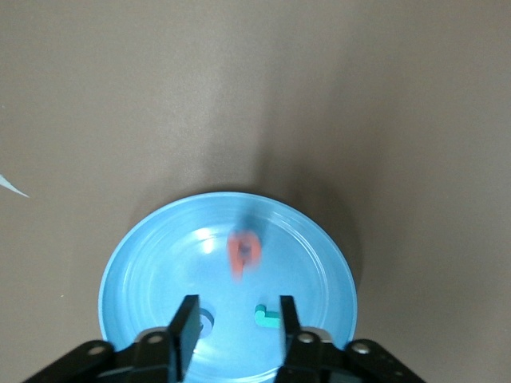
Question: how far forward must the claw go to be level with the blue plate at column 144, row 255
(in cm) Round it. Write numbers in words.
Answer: Seven centimetres

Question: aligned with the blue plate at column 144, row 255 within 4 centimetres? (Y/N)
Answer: N

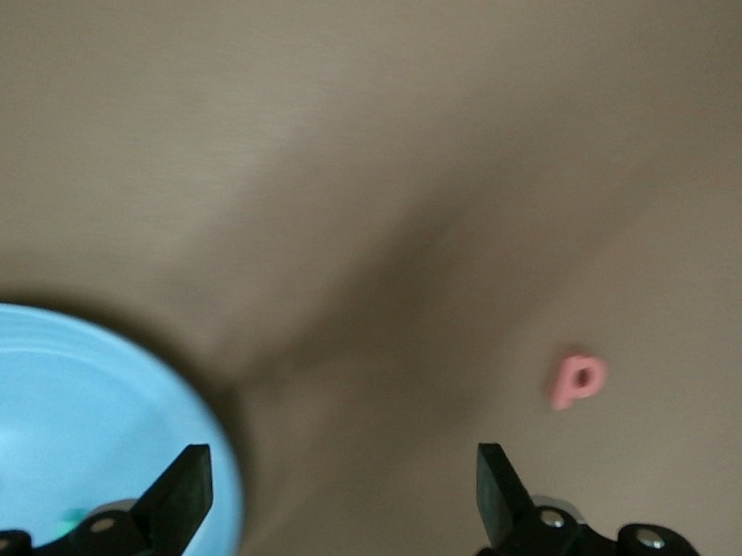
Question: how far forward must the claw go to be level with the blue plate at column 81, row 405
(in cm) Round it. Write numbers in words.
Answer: Four centimetres

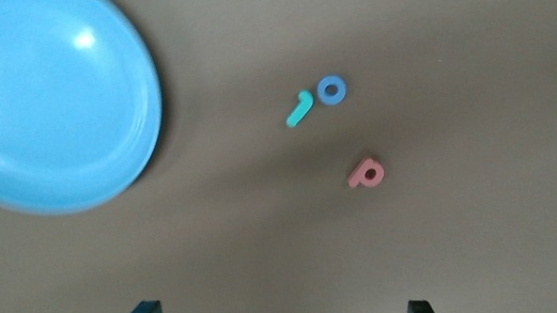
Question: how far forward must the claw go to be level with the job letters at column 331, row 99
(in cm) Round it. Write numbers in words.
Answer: Twenty centimetres

